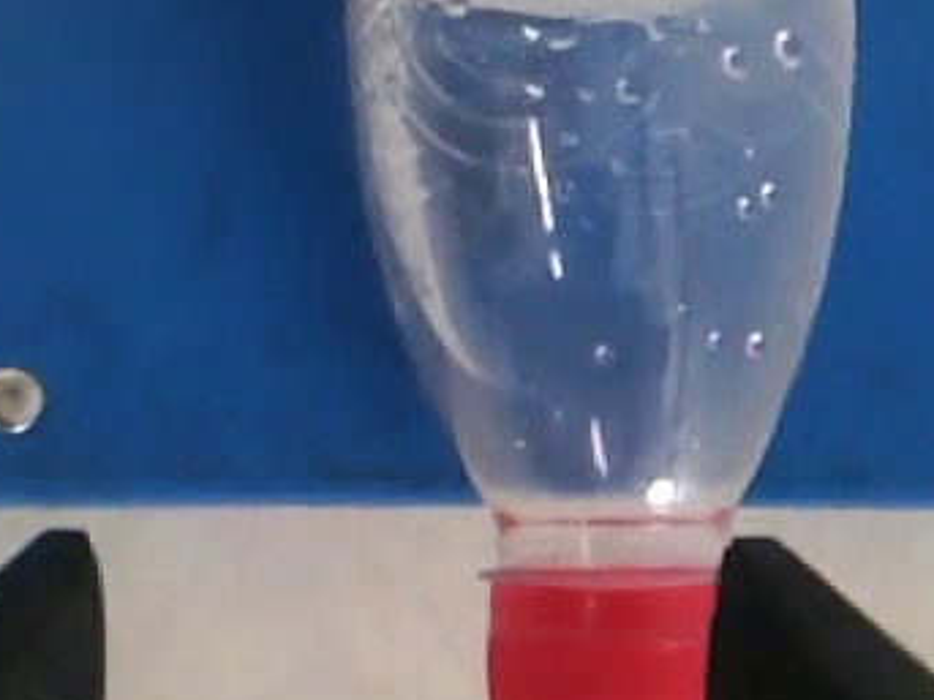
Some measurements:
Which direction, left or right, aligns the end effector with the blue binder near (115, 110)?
left

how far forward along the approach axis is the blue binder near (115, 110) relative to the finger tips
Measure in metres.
0.078 meters

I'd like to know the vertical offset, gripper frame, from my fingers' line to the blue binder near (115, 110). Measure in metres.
up by 0.028 meters

